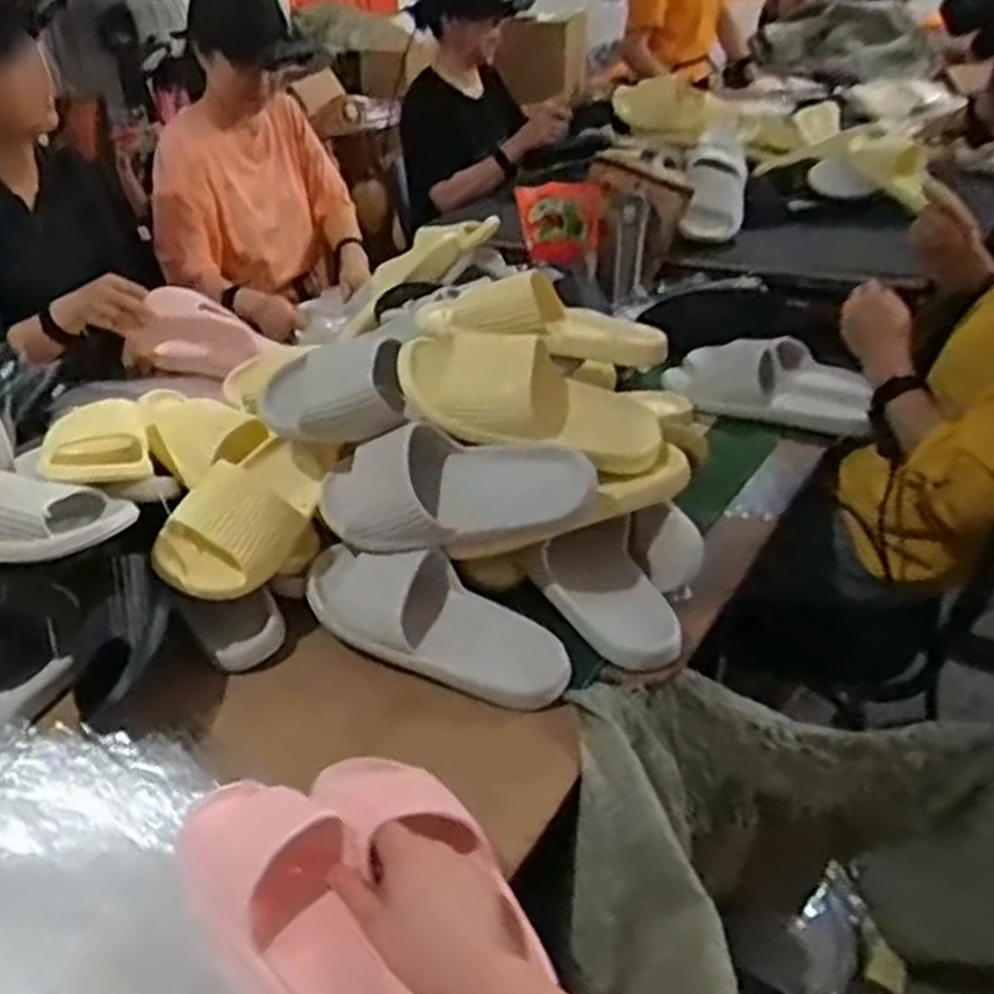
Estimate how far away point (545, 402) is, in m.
0.78
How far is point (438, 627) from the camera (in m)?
0.76
